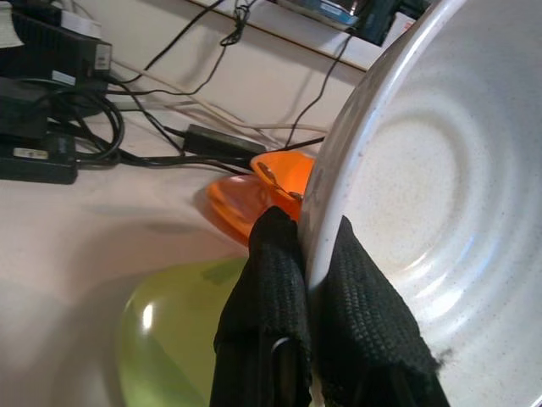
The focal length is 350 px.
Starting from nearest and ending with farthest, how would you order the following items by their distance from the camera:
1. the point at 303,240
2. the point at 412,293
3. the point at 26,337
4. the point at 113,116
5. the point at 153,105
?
the point at 303,240 < the point at 412,293 < the point at 26,337 < the point at 113,116 < the point at 153,105

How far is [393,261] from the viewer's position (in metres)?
0.149

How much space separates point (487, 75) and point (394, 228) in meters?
0.068

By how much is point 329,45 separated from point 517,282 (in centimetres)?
45.1

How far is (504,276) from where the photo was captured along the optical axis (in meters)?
0.161

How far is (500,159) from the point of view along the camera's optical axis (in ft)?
0.490

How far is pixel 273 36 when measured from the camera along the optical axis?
52.9 cm

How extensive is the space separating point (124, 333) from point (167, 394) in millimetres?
41

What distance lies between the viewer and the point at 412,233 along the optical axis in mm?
151

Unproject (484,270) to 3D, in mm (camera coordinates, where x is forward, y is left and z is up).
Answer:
(161, -100, -30)

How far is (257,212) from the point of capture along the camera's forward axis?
400mm

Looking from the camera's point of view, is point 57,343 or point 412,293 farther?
point 57,343

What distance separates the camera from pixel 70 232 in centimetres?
27.3

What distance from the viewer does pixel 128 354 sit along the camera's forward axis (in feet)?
0.588

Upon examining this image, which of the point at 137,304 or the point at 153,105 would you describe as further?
the point at 153,105

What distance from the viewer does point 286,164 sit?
1.540 feet

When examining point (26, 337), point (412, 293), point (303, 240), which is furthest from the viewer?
point (26, 337)

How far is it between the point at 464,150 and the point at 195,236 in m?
0.246

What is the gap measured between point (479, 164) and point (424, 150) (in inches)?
1.24

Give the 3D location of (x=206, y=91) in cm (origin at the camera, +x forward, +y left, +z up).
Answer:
(56.1, 11.1, 18.9)

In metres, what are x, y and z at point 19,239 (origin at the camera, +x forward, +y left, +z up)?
(0.247, 0.185, -0.024)

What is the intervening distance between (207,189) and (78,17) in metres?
0.304
